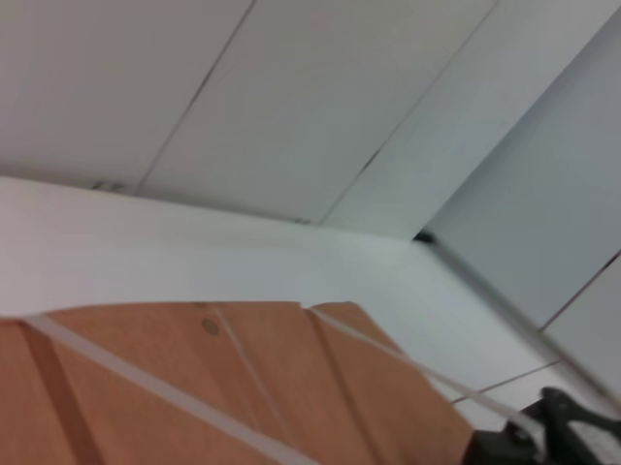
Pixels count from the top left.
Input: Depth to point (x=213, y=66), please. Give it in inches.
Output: Approximately 22.0 in.
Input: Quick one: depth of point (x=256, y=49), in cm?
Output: Approximately 56.8 cm.
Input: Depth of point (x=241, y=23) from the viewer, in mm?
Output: Approximately 540 mm.
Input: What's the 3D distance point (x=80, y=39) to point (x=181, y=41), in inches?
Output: Approximately 3.4 in.
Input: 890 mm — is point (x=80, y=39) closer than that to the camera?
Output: Yes.
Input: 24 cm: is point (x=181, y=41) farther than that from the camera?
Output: Yes.
